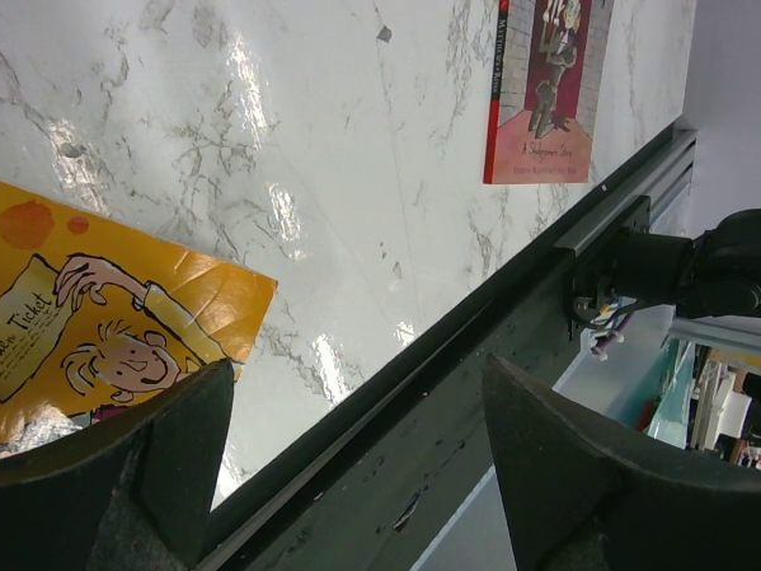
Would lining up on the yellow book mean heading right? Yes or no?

no

